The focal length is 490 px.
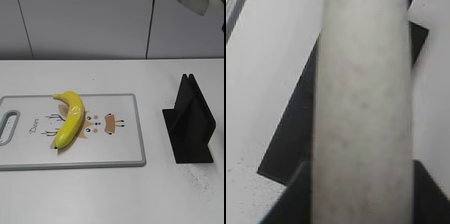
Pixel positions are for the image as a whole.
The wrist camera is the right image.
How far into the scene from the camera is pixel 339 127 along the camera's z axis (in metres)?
0.090

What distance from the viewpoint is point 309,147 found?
0.389 meters

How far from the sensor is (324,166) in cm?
9.3

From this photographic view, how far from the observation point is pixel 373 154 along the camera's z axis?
89mm

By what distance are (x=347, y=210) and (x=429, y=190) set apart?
0.020 m

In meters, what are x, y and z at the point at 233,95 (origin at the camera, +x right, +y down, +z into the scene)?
(-0.081, -0.013, 0.391)

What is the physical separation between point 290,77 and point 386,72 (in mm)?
304

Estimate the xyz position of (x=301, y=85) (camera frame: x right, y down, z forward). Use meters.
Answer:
(-0.029, -0.021, 0.388)

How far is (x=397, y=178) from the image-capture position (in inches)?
3.61

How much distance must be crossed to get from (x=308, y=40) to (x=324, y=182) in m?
0.304

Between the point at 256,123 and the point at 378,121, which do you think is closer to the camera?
the point at 378,121

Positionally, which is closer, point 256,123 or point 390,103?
point 390,103

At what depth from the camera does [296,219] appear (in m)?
0.091

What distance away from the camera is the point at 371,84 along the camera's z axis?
0.292 feet

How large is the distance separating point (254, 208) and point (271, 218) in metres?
0.314

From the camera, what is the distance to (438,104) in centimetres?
39.0
